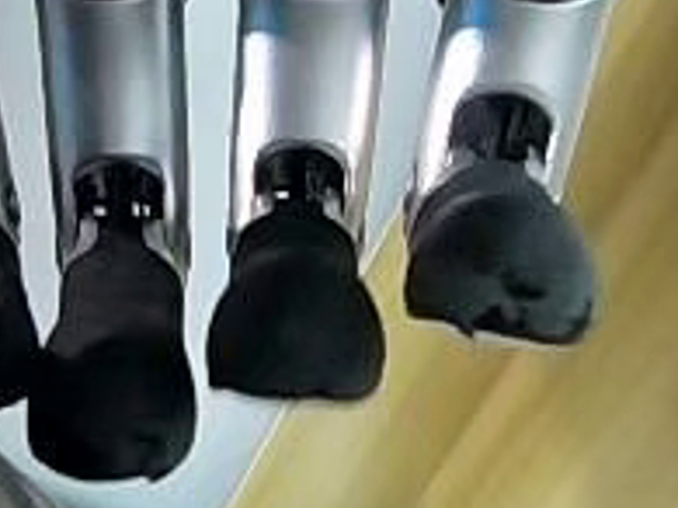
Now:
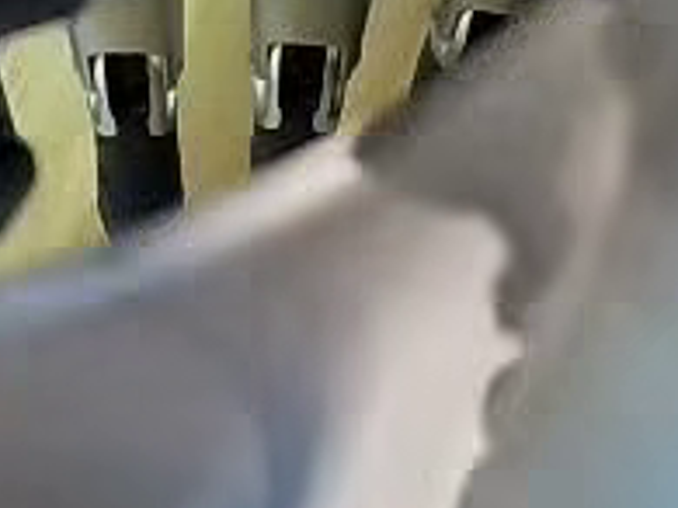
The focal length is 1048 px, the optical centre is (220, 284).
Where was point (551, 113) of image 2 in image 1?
out of view
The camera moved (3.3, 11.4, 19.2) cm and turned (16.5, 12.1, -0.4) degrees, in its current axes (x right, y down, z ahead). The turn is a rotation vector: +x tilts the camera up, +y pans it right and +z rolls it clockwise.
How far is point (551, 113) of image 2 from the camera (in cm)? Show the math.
Match in image 1: out of view, so can't triangulate
Estimated depth ≈ 11.3 cm
